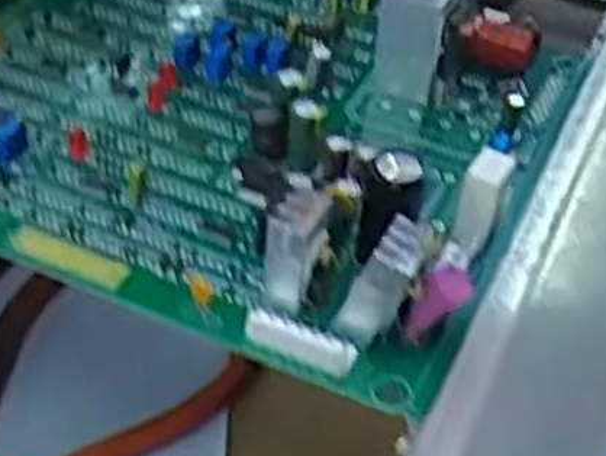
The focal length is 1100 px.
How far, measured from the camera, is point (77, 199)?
30.4cm

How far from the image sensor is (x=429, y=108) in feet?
1.15

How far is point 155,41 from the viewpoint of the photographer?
367 millimetres

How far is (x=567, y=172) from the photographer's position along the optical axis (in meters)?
0.32

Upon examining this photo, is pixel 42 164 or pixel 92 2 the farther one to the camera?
pixel 92 2

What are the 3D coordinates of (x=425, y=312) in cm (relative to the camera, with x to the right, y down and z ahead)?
(2.9, 2.0, 26.2)

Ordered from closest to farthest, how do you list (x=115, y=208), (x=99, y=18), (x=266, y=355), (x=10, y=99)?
(x=266, y=355) → (x=115, y=208) → (x=10, y=99) → (x=99, y=18)

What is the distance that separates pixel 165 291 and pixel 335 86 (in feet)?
0.35

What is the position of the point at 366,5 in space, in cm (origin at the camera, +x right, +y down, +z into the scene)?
(2.2, -7.9, 39.3)

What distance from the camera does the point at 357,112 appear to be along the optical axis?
1.144ft

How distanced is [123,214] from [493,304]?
0.337 ft

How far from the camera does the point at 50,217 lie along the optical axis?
0.980 ft

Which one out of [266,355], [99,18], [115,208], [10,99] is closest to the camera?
[266,355]

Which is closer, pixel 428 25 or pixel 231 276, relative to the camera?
pixel 231 276

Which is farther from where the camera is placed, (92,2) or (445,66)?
(92,2)

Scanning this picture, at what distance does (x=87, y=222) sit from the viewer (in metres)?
0.30

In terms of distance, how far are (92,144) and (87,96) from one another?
0.03m

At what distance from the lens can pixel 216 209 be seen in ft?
1.00

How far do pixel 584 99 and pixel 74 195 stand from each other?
0.537 ft

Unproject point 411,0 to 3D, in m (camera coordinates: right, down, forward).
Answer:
(0.033, -0.069, 0.341)

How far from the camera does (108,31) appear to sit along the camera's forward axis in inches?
14.56

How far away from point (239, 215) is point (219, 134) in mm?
37

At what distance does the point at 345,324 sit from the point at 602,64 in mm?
162
